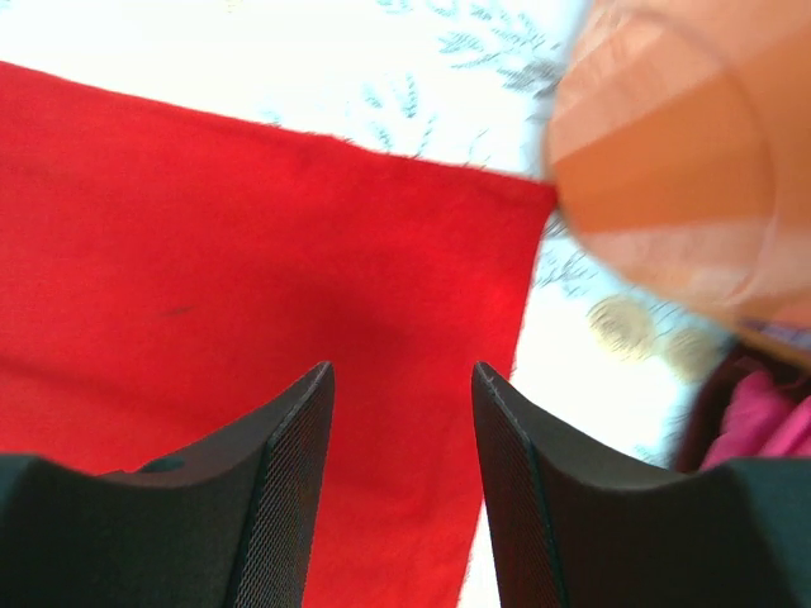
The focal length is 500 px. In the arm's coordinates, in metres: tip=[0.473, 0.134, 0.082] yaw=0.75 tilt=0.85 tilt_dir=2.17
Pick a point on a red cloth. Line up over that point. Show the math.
Red cloth: pixel (193, 256)
Going straight down, the gripper lands at: (375, 348)
Gap right in the image: about -0.075 m
Gap up in the image: about 0.038 m
Image right, in the arm's axes = (cos(yaw), sin(yaw)) = (cos(0.75), sin(0.75)) = (0.732, 0.682)
Image up, in the arm's axes = (-sin(yaw), cos(yaw)) = (-0.682, 0.732)
Move = gap right * image right + gap up * image up = -0.075 * (0.732, 0.682) + 0.038 * (-0.682, 0.732) = (-0.081, -0.023) m
Target = tip + move = (0.473, 0.134) + (-0.081, -0.023) = (0.392, 0.111) m
Length of the move = sqrt((-0.081)^2 + (-0.023)^2) = 0.084 m
Already lined up (within 0.02 m)? 0.084 >= 0.02, so no
